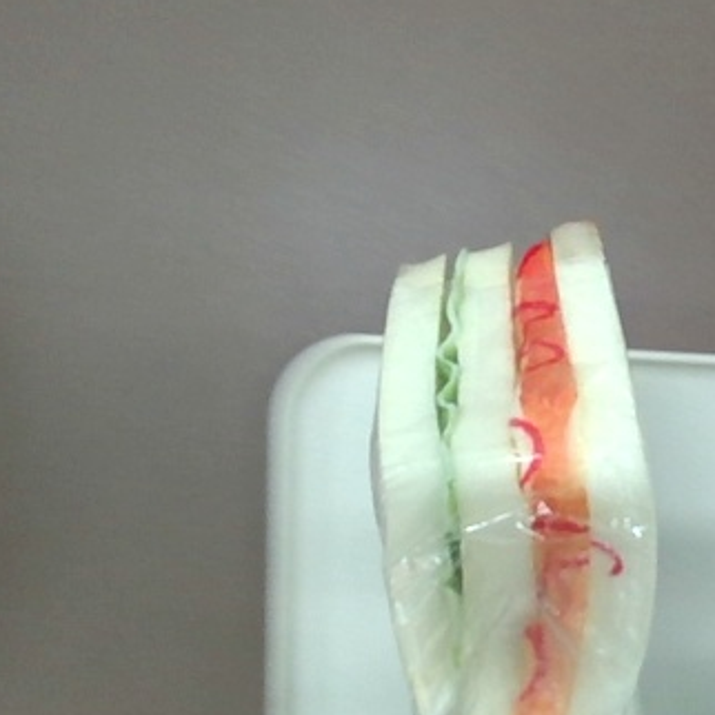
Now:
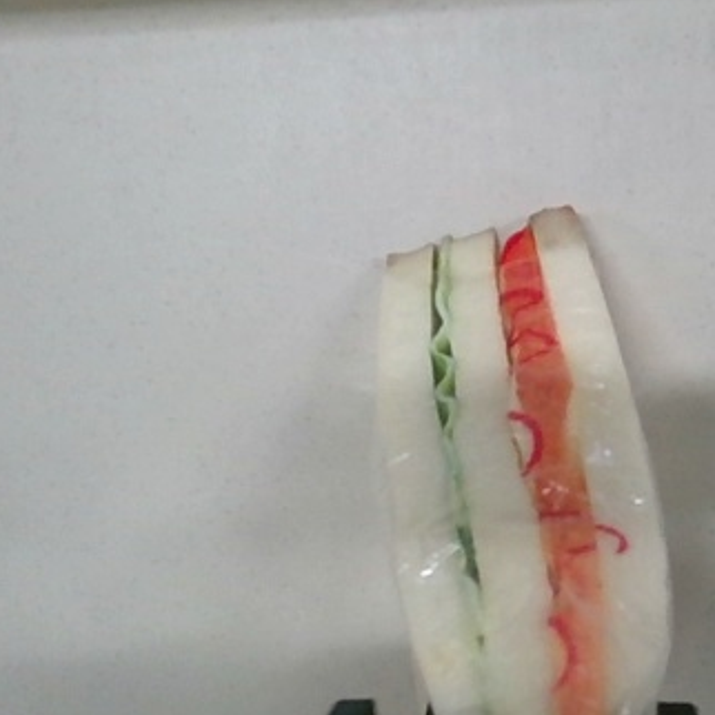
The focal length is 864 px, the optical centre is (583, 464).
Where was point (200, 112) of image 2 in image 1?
hidden
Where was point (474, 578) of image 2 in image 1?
moved
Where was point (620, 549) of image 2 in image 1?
moved
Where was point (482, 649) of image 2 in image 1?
moved
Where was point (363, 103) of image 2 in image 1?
[662, 418]
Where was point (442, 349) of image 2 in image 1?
moved
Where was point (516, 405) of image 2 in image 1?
moved
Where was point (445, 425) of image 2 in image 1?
moved
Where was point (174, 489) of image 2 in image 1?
hidden
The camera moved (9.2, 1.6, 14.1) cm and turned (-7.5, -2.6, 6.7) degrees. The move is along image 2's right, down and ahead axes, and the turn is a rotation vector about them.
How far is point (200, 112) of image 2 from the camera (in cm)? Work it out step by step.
Same point in image 1: hidden, so can't triangulate
Depth ≈ 19.6 cm
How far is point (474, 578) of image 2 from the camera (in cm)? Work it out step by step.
Same point in image 1: it moved, so can't triangulate
Depth ≈ 14.5 cm
